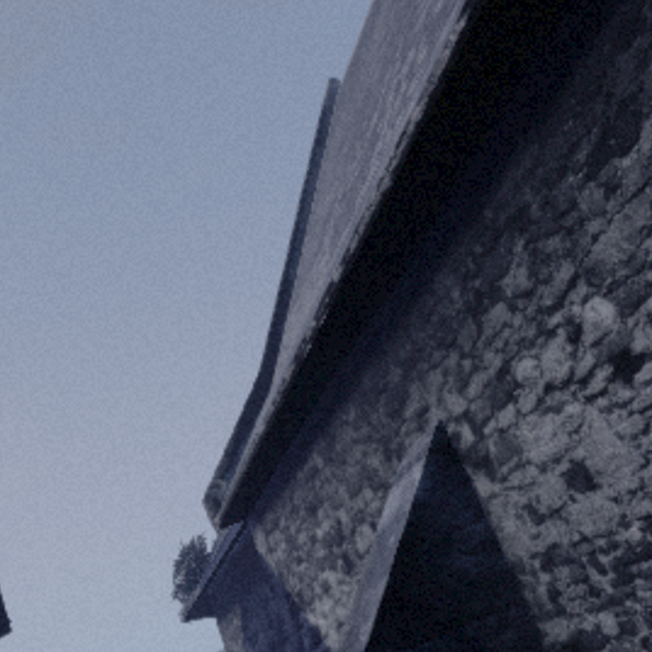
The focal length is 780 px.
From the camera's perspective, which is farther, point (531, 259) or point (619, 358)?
point (531, 259)

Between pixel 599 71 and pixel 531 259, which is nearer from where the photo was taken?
pixel 599 71

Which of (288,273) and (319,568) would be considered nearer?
(319,568)

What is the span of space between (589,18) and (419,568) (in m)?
2.92

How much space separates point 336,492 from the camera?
6.63 m

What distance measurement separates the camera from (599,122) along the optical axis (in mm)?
3386

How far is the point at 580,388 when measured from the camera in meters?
3.75

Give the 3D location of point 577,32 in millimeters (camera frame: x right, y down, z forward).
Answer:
(1103, -1270, 3417)

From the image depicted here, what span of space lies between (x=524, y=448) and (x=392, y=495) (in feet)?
4.06

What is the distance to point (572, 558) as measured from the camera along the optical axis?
400 centimetres

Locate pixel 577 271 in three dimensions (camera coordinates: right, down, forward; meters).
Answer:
(1.19, -0.25, 3.65)

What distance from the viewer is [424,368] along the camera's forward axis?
501 centimetres

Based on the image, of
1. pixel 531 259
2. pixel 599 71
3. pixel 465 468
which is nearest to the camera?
pixel 599 71

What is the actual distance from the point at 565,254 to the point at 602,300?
0.30m

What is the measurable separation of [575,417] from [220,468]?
6178 millimetres

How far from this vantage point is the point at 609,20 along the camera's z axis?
3.25 metres

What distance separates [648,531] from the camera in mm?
3505

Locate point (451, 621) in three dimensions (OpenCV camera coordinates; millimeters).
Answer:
(701, 1635, 4247)

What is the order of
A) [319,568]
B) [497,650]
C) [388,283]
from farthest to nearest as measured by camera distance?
[319,568] > [388,283] > [497,650]

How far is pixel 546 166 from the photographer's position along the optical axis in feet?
12.2

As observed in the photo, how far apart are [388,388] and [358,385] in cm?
45

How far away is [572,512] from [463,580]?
0.82m

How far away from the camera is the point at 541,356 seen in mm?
3973
